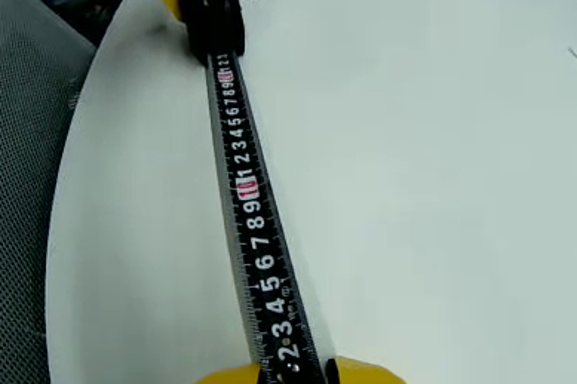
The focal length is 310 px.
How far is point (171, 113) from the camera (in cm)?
20.6
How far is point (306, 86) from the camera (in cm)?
21.0
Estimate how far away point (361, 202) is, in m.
0.165
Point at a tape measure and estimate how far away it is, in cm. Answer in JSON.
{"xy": [267, 286], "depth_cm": 13.2}
